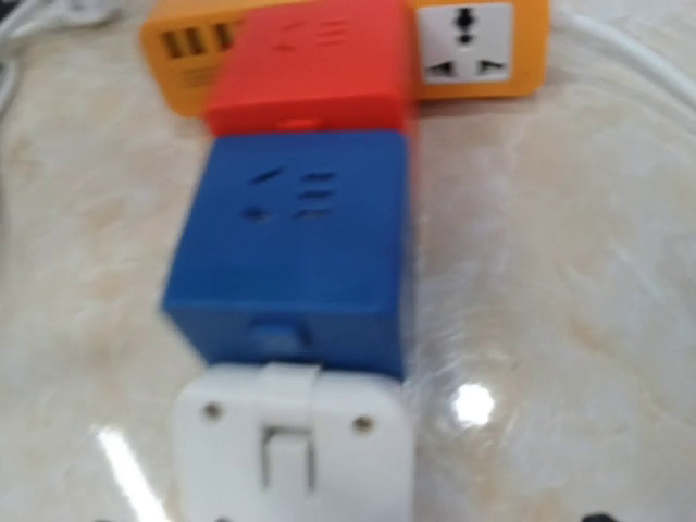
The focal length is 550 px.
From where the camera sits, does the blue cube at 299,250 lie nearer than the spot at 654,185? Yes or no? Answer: yes
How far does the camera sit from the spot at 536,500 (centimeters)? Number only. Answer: 15.3
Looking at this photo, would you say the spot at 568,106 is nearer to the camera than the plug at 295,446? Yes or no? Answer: no
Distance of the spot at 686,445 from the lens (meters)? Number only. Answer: 0.151
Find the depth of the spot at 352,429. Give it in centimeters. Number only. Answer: 13.5
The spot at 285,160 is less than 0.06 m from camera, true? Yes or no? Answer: no
